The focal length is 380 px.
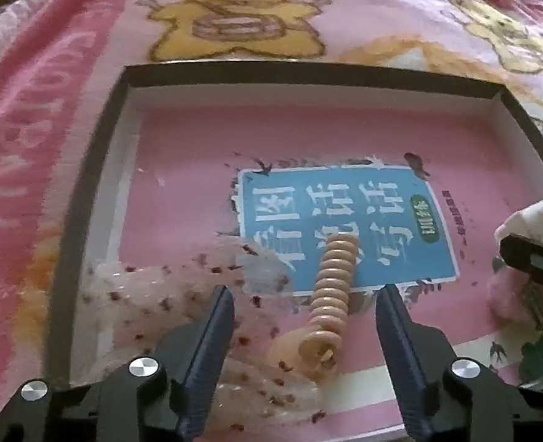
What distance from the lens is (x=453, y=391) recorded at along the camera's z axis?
0.071 m

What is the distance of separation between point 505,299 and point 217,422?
0.153 metres

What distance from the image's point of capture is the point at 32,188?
215 mm

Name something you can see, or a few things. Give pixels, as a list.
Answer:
- spiral hair tie (330, 290)

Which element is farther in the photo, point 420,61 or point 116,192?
point 420,61

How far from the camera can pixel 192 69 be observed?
241 millimetres

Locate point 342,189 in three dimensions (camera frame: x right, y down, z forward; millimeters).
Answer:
(42, -19, 225)

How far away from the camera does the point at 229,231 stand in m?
0.206

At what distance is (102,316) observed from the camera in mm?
150

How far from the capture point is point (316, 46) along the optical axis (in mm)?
318

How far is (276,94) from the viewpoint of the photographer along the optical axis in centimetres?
26.0

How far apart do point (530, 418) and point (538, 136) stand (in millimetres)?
249

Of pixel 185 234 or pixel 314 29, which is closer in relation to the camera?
pixel 185 234

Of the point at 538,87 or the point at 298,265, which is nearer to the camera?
the point at 298,265

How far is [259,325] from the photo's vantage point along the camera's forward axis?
0.155 meters

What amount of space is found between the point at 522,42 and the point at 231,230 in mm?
497

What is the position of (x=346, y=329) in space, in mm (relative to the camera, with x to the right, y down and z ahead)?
(36, 54, 179)

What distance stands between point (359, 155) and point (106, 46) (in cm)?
24.7
